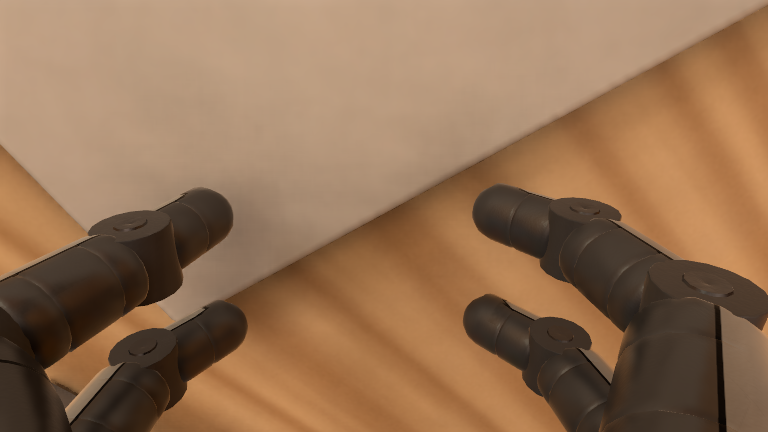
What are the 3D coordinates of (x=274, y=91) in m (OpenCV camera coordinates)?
(-0.033, -0.037, 0.133)

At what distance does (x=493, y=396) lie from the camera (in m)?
0.213

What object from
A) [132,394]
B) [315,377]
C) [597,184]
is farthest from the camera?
[315,377]

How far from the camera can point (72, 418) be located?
0.094 m

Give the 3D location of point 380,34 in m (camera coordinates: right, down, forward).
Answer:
(-0.001, -0.052, 0.128)

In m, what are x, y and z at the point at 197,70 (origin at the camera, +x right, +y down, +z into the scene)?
(-0.054, -0.042, 0.130)

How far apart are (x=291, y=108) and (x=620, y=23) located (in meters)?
0.101

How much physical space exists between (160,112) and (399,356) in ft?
0.450

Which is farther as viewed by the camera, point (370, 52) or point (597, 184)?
point (597, 184)

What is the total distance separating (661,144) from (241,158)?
150 millimetres

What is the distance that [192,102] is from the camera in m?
0.133

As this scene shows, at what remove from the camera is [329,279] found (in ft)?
0.594

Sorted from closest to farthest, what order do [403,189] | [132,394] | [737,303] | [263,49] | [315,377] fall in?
[737,303]
[132,394]
[263,49]
[403,189]
[315,377]

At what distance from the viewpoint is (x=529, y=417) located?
0.220 meters

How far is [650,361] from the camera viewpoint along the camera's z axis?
60 mm

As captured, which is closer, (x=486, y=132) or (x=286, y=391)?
(x=486, y=132)

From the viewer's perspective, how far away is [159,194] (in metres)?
0.145

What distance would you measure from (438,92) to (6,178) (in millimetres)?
154

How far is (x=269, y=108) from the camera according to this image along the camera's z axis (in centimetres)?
13.5

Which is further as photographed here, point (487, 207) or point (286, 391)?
point (286, 391)

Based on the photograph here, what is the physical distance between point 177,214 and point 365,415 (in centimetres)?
15.1

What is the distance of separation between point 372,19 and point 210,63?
0.159 ft

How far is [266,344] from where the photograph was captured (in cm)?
19.3
